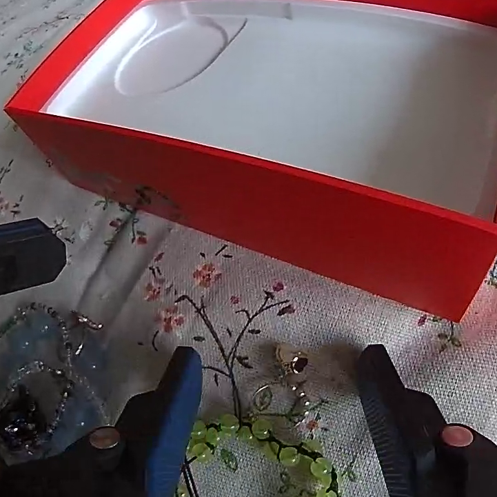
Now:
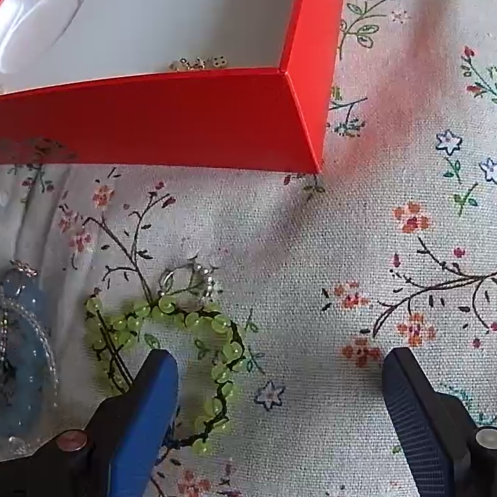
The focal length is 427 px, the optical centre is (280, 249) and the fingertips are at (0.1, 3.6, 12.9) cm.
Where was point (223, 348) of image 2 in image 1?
[313, 491]
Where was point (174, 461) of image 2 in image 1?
out of view
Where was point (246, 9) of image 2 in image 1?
[431, 117]
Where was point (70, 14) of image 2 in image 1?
[213, 51]
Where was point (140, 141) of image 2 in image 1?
[274, 234]
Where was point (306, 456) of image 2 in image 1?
out of view
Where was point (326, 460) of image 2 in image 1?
out of view
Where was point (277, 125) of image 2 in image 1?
[448, 271]
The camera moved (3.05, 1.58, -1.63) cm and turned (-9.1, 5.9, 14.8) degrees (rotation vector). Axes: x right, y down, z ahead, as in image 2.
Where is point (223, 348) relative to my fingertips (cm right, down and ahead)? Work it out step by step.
In image 1: (313, 491)
Lens distortion: too large to triangulate
Depth by eye ≈ 13.3 cm
Right of the camera = (x - centre x) * depth / focal length = (223 - 280) * 13.3 / 427 = -1.8 cm
Down from the camera = (y - centre y) * depth / focal length = (348 - 249) * 13.3 / 427 = 3.1 cm
From the fingertips = (right, down, depth) - fingertips = (-1.8, 3.1, 13.3) - (0.1, 3.6, 12.9) = (-1.9, -0.5, 0.4) cm
Between the fingers? yes
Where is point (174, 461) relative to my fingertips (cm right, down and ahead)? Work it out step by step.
In image 1: out of view, so can't triangulate
Depth by eye ≈ 12.5 cm
Right of the camera ≈ -3.5 cm
Down from the camera ≈ 7.0 cm
From the fingertips = (right, down, depth) - fingertips = (-3.5, 7.0, 12.5) - (0.1, 3.6, 12.9) = (-3.6, 3.4, -0.4) cm
Between the fingers? no
